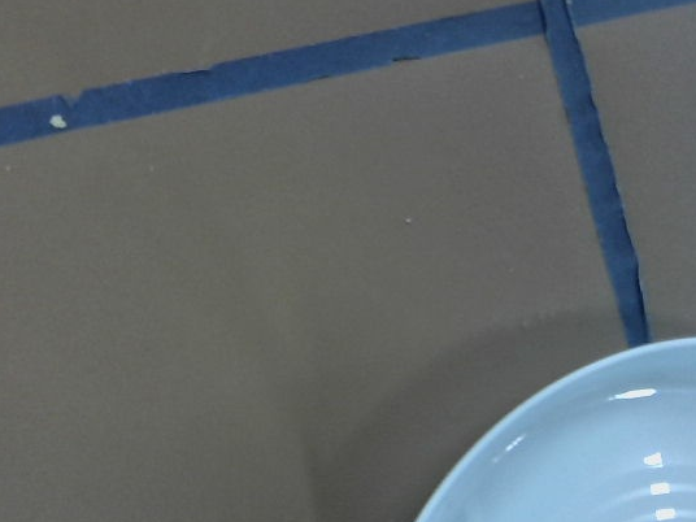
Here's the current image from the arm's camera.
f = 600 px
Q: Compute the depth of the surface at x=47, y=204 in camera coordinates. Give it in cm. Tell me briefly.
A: The range from the camera to the surface at x=47, y=204 is 15.4 cm.
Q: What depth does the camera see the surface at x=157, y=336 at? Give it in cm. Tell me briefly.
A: Measured from the camera, the surface at x=157, y=336 is 15.5 cm away.
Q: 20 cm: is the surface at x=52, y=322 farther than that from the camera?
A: No
